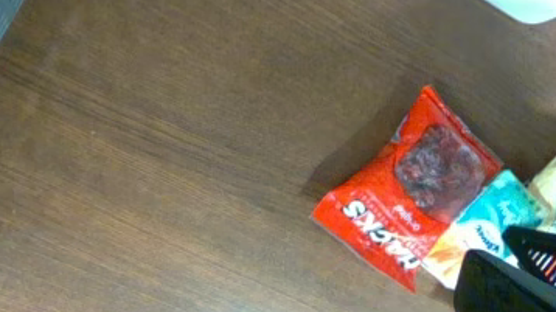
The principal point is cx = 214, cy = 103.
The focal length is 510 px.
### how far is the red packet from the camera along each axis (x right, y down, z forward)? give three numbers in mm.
[155, 95, 445]

